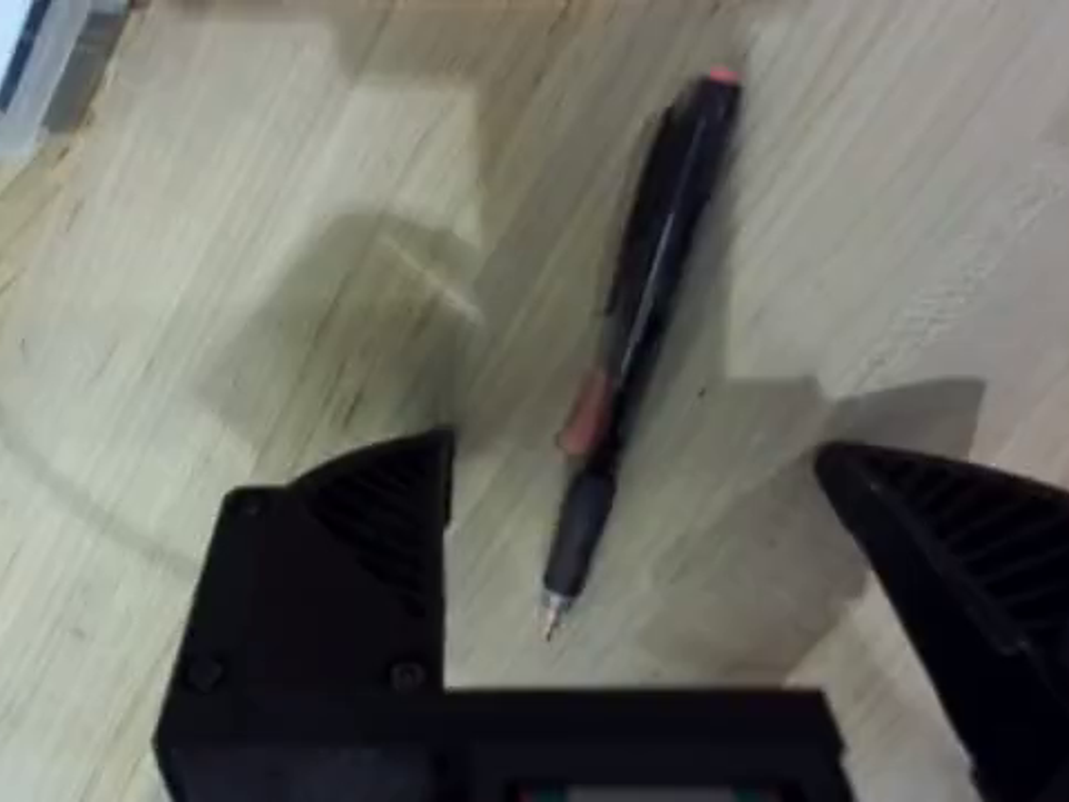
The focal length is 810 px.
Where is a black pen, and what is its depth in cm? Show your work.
Position in the image: (638, 359)
Edges: (541, 594), (716, 67)
Span in the image = √((716 - 541)² + (594 - 67)²) = 555 px
Actual span ≈ 13.1 cm
Depth = focal length × actual span / span in the image = 810 × 13.1 / 555 = 19.1 cm
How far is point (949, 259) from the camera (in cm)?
19.3
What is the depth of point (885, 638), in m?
0.23
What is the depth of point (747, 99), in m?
0.18
